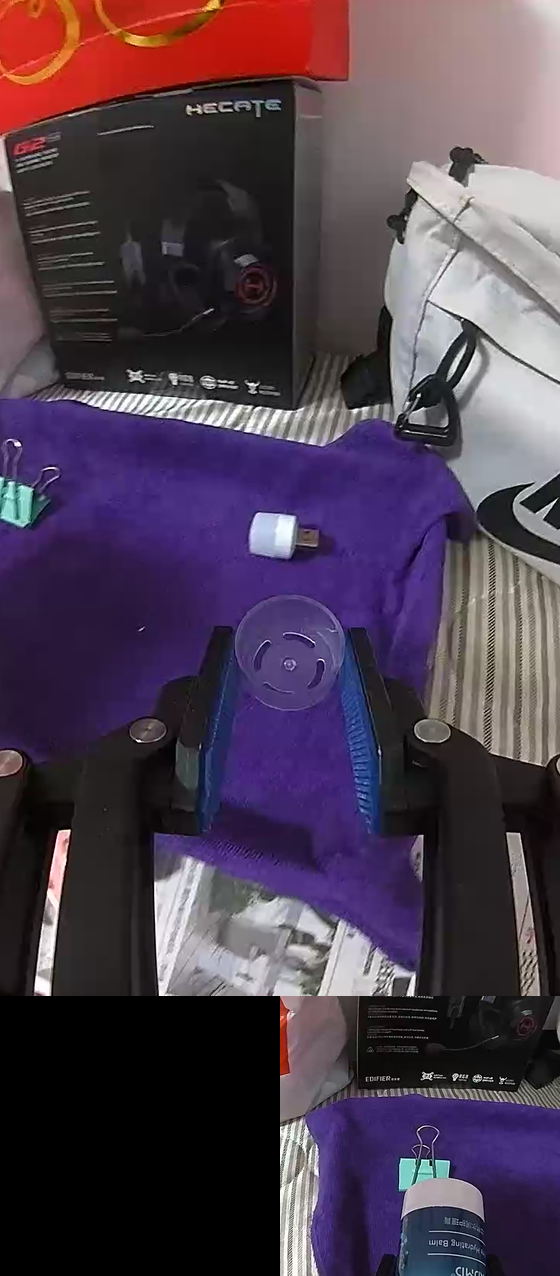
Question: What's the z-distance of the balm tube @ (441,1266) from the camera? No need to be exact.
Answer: approx. 3 in

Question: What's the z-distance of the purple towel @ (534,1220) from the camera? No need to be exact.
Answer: approx. 9 in

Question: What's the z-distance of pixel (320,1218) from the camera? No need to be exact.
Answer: approx. 7 in

